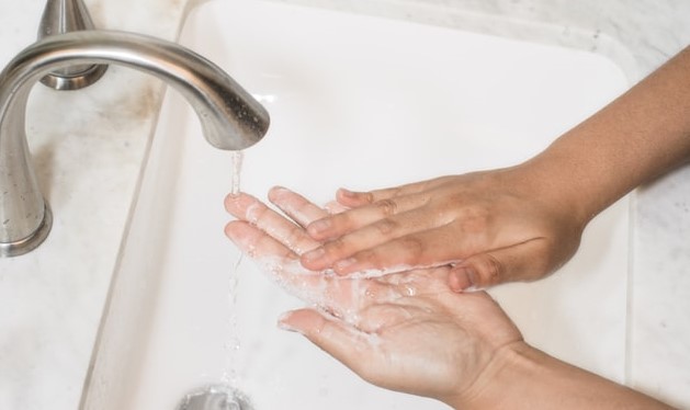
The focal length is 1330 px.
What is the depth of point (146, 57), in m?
0.795
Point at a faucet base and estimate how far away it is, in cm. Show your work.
Position in the image: (75, 78)
Opposite edges: (43, 83), (106, 69)
Size in the image = √((106 − 43)² + (83 − 69)²) = 65 px
True size ≈ 5.0 cm
Depth = focal length × true size / size in the image = 1330 × 5.0 / 65 = 102.3 cm
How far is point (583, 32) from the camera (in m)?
1.146
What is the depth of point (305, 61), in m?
1.168
